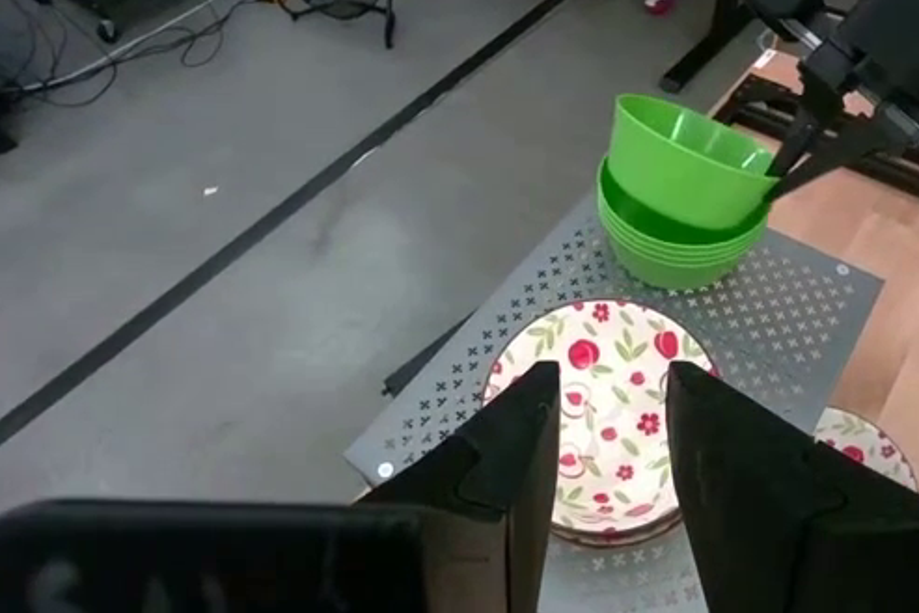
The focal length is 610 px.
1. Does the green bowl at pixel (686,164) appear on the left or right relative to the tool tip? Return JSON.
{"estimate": "right"}
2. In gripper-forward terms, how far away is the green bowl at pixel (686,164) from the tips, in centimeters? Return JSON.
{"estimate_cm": 27.3}
